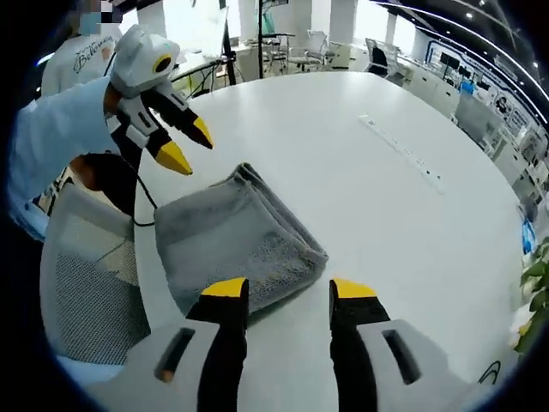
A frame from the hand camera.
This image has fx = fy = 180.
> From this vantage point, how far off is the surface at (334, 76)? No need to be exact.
672mm.
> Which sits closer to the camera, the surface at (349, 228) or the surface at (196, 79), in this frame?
The surface at (349, 228).
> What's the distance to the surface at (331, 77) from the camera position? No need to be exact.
658mm.
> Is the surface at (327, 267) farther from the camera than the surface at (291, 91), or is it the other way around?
The surface at (291, 91).
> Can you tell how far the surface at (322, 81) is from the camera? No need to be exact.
618mm.
